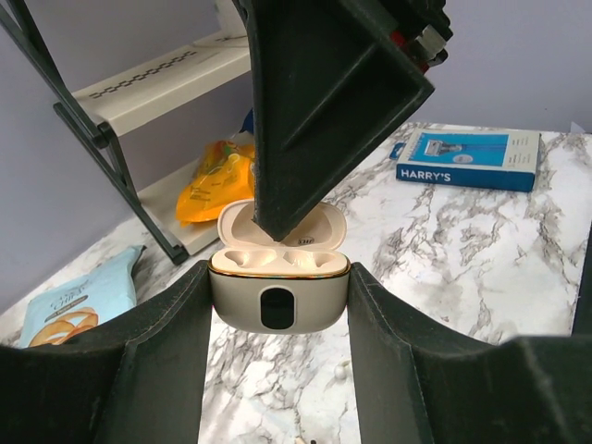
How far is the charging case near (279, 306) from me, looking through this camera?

131 millimetres

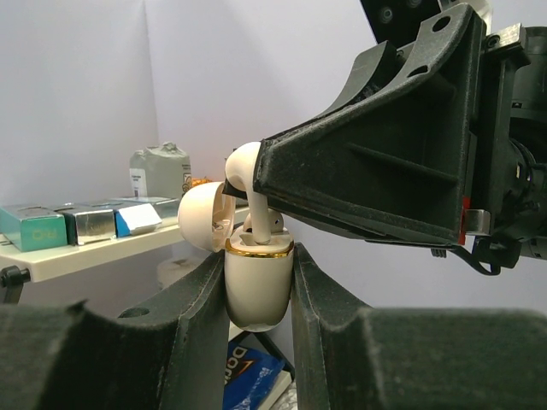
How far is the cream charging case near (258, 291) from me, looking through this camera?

91 millimetres

